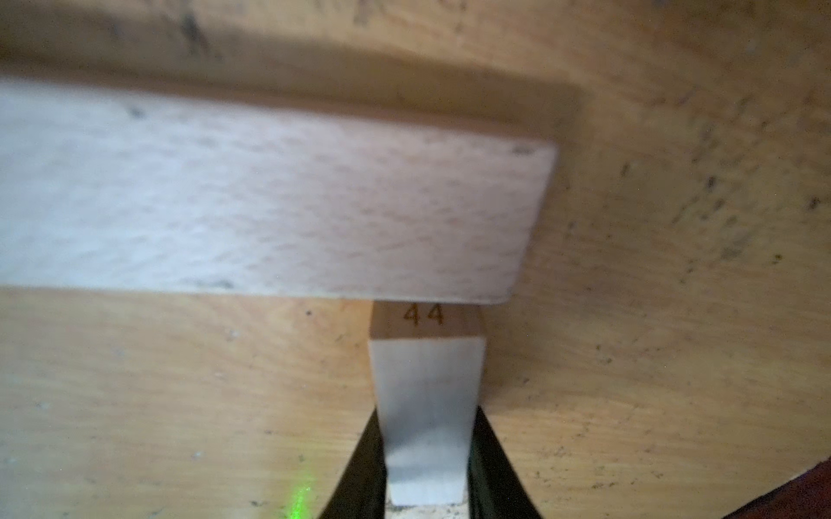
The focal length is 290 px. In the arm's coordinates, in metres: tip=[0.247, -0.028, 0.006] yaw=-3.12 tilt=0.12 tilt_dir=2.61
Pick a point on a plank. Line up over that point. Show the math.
Plank: at (417, 420)
Spot straight below the gripper: (421, 422)
Offset right in the picture ≈ -0.002 m
Offset up in the picture ≈ 0.025 m
Picture right, in the arm's axes = (cos(yaw), sin(yaw)) = (cos(-3.12), sin(-3.12)) = (-1.000, -0.022)
Picture up, in the arm's axes = (-sin(yaw), cos(yaw)) = (0.022, -1.000)
Move = offset right × picture right + offset up × picture up = -0.002 × (-1.000, -0.022) + 0.025 × (0.022, -1.000) = (0.003, -0.025) m
New position = tip + move = (0.247, -0.028) + (0.003, -0.025) = (0.250, -0.053) m
Distance to move = √(0.003² + (-0.025)²) = 0.025 m
Lined up before the move (within 0.02 m)? 0.025 ≥ 0.02, so no
